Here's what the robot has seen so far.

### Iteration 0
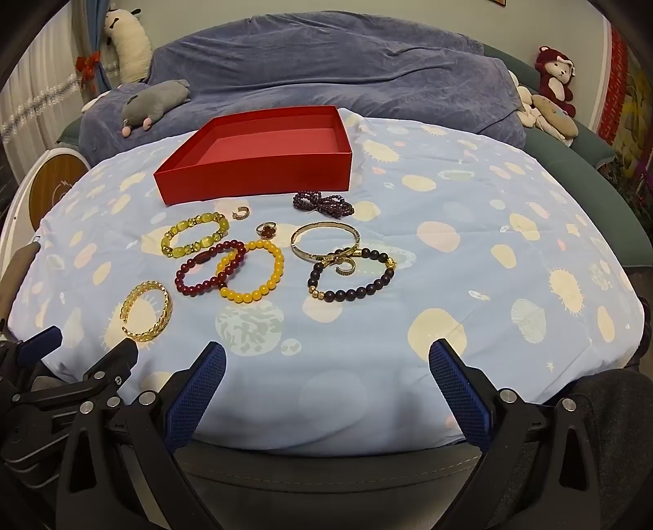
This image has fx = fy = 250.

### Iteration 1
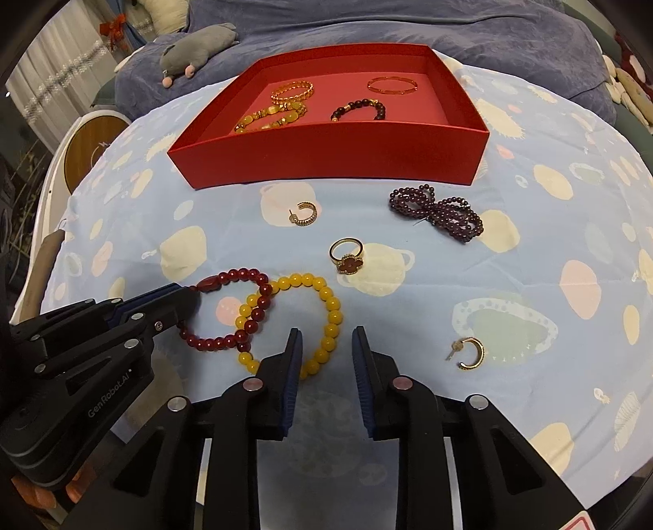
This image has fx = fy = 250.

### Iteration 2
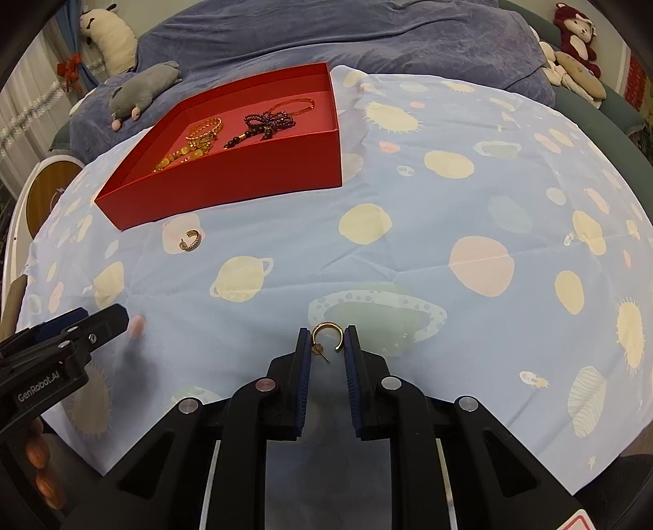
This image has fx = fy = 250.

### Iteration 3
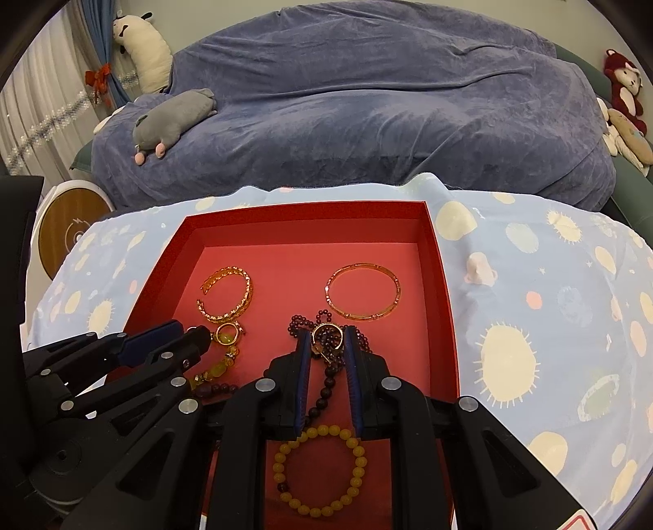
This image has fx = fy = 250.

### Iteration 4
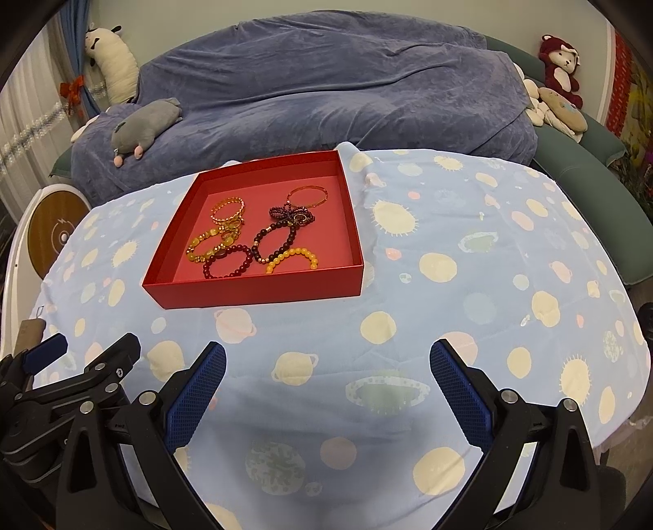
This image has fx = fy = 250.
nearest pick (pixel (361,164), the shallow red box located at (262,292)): the shallow red box located at (262,292)
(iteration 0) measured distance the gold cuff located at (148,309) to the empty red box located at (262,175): 182 mm
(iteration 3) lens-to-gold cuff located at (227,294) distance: 225 mm
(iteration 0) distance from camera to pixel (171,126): 795 mm
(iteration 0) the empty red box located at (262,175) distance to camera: 260 mm
